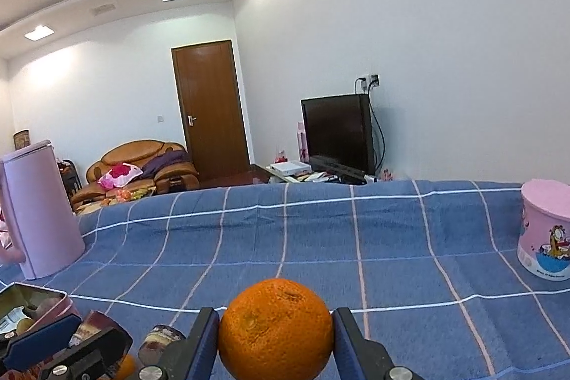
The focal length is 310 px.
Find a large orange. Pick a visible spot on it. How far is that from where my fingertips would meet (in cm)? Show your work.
Where the fingertips would meet: pixel (274, 319), depth ≈ 12.9 cm
Large orange: pixel (275, 329), depth ≈ 10.1 cm
Forward = object depth - fingertip depth = 10.1 - 12.9 = -2.8 cm
Right of the fingertips ≈ 0.0 cm
Down from the fingertips ≈ -0.4 cm
Distance = sqrt(forward^2 + right^2 + down^2) = sqrt((-2.8)^2 + 0.0^2 + (-0.4)^2) = 2.8 cm
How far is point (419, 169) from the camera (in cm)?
136.1
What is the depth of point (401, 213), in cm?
35.4
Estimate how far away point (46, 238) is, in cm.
40.3
